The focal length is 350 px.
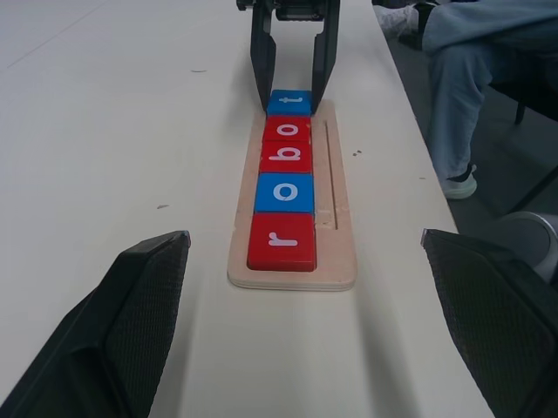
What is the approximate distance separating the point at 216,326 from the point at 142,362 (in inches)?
3.16

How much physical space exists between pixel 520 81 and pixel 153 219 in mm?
1147

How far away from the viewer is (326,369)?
135mm

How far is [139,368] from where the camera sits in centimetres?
6.8

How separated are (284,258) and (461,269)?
0.087m

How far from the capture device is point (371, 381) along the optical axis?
13.1 cm

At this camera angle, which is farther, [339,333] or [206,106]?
[206,106]

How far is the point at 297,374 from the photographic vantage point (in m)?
0.134

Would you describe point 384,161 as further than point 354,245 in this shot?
Yes

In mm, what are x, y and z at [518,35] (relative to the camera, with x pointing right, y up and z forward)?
(588, 431, 836)

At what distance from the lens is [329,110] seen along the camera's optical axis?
10.41 inches

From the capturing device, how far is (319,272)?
6.30 inches

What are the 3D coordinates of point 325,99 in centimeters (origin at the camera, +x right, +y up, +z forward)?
(3.7, 8.9, 27.6)

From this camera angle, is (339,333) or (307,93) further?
(307,93)

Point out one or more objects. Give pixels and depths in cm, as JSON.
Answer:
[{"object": "wooden tray", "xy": [336, 196], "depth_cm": 19.6}]

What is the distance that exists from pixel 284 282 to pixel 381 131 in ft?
0.486

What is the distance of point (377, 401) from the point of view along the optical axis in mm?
127

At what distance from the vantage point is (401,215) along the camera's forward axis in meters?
0.191
